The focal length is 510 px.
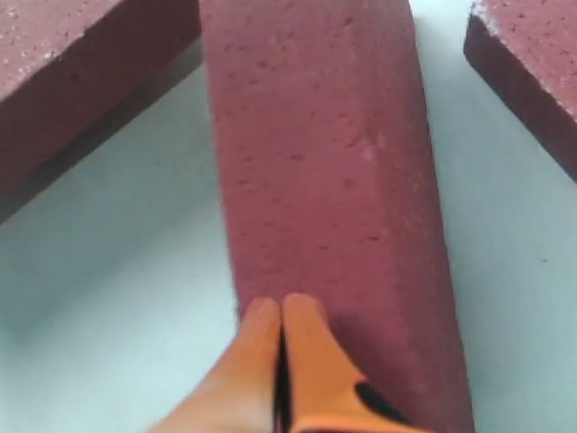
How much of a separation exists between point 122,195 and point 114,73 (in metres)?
0.091

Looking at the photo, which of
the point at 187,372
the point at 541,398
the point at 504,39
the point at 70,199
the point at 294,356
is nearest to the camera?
the point at 294,356

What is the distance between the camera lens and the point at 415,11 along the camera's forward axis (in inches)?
10.27

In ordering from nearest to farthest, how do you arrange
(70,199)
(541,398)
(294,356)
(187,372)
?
(294,356) → (541,398) → (187,372) → (70,199)

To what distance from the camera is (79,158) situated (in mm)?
308

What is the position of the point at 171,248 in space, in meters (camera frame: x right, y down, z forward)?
(-0.065, 0.018, 0.285)

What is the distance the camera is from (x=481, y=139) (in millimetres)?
246

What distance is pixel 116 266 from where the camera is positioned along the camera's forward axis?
11.55 inches

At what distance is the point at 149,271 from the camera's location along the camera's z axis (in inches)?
11.32

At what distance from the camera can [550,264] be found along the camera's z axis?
23.3cm

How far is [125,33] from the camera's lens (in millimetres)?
206

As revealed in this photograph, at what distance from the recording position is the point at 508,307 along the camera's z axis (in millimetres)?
236

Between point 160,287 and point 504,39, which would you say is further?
point 160,287

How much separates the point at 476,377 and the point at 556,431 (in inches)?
1.49

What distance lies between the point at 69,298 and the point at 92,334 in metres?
0.026

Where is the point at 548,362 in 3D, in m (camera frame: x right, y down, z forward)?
(0.114, 0.064, 0.230)

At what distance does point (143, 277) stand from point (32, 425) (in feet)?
0.350

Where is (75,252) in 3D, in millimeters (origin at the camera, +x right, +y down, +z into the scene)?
(-124, 21, 302)

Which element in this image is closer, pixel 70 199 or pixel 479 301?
pixel 479 301

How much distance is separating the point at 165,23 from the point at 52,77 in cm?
5.0

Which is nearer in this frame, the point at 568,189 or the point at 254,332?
the point at 254,332

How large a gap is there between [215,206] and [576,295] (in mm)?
179

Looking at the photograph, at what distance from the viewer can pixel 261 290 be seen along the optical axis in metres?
0.134
